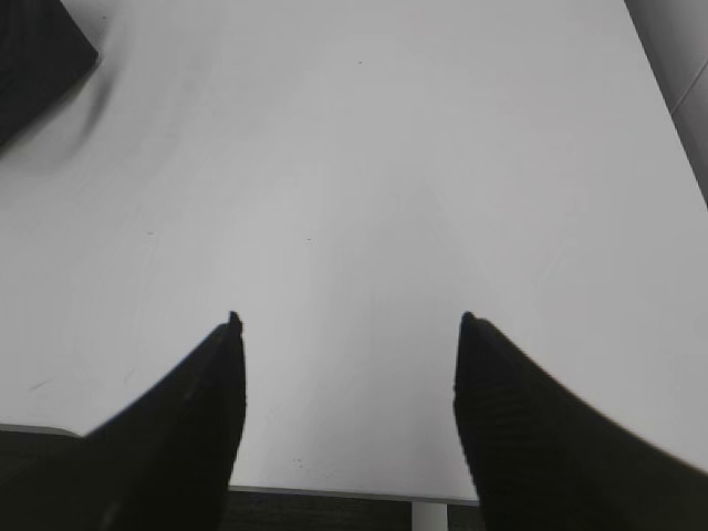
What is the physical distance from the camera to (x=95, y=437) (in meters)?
0.075

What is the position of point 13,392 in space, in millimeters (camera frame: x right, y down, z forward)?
(-207, 89, 330)

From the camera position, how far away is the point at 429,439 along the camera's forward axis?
0.326 m

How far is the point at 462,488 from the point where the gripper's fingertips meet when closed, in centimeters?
23.1

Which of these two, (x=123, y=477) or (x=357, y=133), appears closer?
(x=123, y=477)

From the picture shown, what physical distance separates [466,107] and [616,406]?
10.78 inches

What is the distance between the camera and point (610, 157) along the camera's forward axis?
46.0cm

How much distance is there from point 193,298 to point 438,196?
0.200 metres

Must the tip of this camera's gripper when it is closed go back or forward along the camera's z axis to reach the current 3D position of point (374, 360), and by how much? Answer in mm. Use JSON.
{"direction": "forward", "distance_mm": 231}

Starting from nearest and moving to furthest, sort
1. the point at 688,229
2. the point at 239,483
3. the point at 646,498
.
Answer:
the point at 646,498 → the point at 239,483 → the point at 688,229

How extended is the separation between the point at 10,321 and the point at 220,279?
134 mm

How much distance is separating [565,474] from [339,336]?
0.974 ft

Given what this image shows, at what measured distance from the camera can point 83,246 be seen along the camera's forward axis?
1.276 feet

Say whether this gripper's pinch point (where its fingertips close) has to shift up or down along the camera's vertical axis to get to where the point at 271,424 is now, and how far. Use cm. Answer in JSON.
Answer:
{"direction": "down", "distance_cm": 8.2}

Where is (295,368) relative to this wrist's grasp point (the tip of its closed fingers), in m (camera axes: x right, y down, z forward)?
(-0.038, 0.053, 0.225)

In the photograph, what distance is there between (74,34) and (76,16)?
3.86 inches

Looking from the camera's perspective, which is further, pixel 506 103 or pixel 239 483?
pixel 506 103

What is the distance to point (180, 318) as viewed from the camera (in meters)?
0.362

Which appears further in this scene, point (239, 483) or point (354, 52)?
point (354, 52)

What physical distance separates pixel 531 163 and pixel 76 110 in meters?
0.384

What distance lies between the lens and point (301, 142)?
45.5cm

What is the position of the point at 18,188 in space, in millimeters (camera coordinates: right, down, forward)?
(-256, -43, 414)

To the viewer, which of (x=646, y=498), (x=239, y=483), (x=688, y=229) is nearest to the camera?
(x=646, y=498)

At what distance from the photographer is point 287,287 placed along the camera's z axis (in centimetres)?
37.9

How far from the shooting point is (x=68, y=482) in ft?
0.211

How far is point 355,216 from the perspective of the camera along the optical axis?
41.6cm

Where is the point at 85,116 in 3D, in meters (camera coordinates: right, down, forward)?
(-0.227, -0.108, 0.459)
